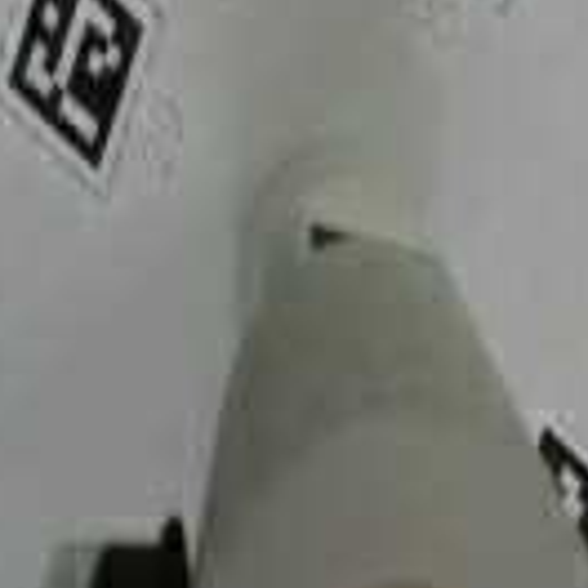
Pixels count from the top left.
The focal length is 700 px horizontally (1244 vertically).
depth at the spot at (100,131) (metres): 0.149
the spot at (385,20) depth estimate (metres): 0.149
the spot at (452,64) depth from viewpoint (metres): 0.151
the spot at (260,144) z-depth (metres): 0.151
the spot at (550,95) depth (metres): 0.153
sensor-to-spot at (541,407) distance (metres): 0.165
